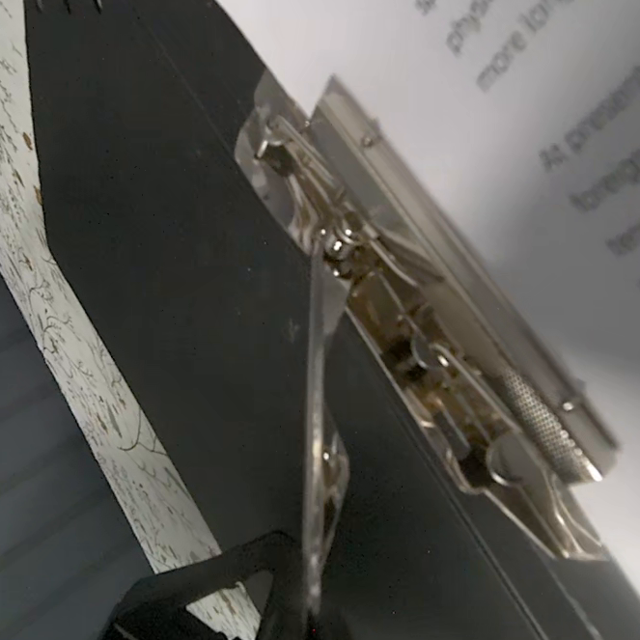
Actual length of the metal clip at [504, 416], please. (Unit: centimetres)
Answer: About 10.1 centimetres.
